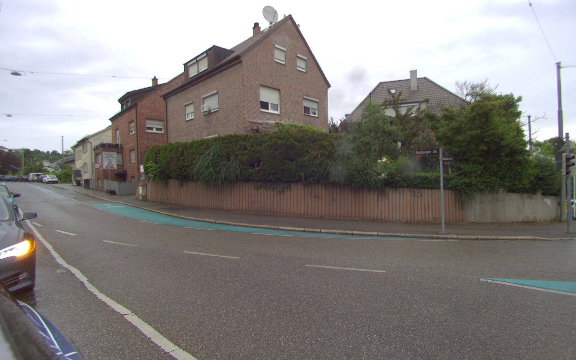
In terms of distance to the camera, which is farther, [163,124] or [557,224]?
[163,124]

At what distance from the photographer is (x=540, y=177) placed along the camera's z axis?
1558 centimetres

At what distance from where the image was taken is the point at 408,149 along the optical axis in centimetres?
2398

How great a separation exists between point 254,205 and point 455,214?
9812 millimetres

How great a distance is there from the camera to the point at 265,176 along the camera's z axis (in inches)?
591

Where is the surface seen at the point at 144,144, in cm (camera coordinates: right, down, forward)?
(-1377, -331, 2954)

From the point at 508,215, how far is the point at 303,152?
10647 millimetres

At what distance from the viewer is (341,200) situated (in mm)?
14402

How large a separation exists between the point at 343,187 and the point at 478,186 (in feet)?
21.3

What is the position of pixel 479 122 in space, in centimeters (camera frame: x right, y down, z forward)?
(861, -239, 1313)

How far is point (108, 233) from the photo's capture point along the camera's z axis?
964cm

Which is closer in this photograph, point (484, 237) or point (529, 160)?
point (484, 237)

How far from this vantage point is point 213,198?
16625 millimetres

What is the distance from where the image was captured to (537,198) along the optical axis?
1567 cm

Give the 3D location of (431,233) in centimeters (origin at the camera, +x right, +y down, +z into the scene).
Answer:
(516, 185, 1041)

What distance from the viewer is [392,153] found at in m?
22.6

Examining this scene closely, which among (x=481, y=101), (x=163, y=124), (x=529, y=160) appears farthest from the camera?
(x=163, y=124)

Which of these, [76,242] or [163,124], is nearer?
[76,242]

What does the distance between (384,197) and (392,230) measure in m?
3.75

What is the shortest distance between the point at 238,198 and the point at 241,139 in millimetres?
2978

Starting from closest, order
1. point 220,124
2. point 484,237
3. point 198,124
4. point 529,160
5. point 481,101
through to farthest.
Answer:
point 484,237, point 481,101, point 529,160, point 220,124, point 198,124

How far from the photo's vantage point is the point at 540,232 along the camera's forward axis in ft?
37.8

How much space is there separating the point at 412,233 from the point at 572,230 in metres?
8.28
